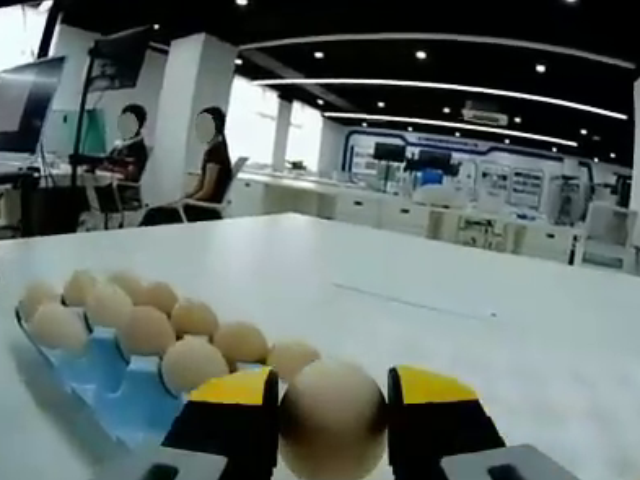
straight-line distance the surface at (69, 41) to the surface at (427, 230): 4.99 meters
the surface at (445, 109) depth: 5.41 meters
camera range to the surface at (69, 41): 3.11 meters
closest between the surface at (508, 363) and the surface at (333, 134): The surface at (508, 363)
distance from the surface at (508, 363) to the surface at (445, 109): 5.98 meters
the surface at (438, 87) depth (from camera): 4.75 meters
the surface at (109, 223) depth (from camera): 2.09 meters
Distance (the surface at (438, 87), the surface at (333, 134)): 2.05 meters
